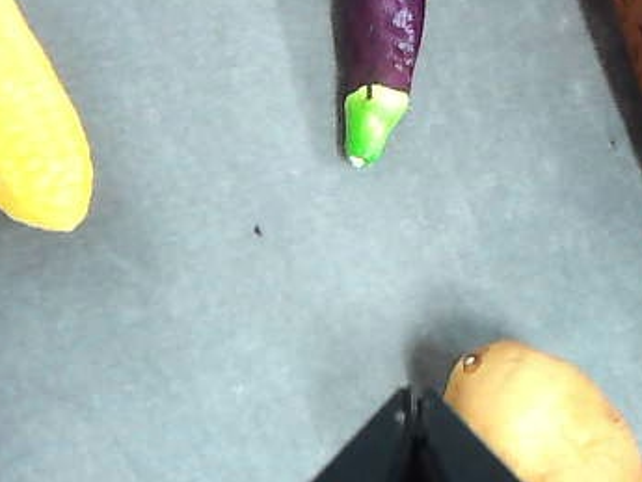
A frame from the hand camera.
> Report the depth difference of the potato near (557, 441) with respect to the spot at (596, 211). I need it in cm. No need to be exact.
-11 centimeters
